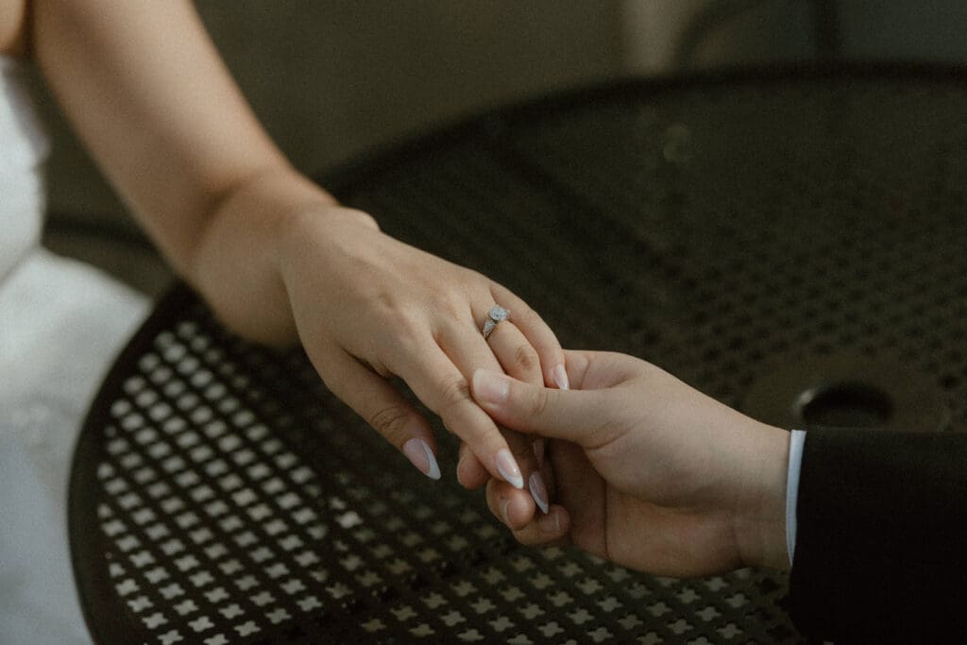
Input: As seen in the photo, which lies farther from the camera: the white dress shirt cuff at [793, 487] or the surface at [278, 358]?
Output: the surface at [278, 358]
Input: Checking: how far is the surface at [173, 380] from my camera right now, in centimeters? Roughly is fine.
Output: 102cm
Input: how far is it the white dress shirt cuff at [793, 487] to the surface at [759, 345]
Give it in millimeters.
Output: 181mm
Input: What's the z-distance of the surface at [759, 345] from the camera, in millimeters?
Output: 971mm
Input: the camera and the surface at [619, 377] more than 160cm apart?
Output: no
